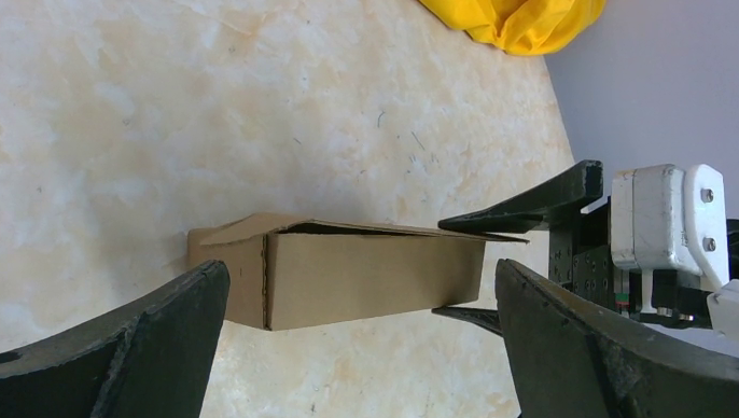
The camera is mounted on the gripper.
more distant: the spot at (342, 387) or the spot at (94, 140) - The spot at (342, 387).
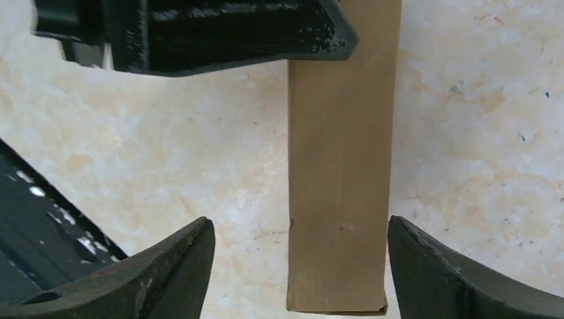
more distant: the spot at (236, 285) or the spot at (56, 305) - The spot at (236, 285).
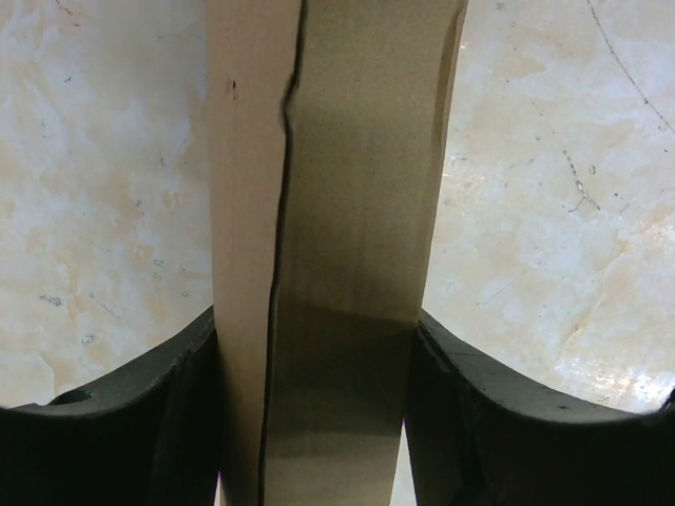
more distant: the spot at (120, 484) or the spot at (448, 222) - The spot at (448, 222).
